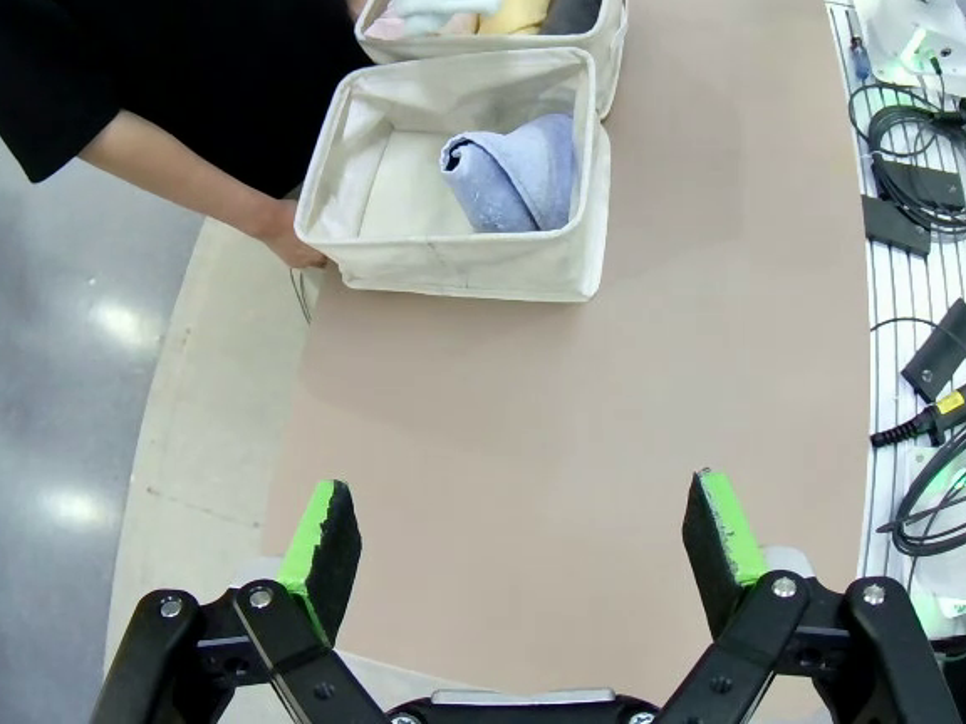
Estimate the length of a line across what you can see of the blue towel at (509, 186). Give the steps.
True span ≈ 8.3 cm
Endpoints: (506, 136), (513, 231)
Apparent span = √((513 − 506)² + (231 − 136)²) = 95 px
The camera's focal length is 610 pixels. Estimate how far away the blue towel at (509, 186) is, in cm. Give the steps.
Depth = focal length × true span / apparent span = 610 × 8.3 / 95 = 53.3 cm
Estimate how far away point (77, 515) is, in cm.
160.8
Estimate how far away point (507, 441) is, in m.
0.58
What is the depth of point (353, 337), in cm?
63.9
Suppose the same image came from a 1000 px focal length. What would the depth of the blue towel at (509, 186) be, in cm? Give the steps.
Depth = focal length × true span / apparent span = 1000 × 8.3 / 95 = 87.4 cm
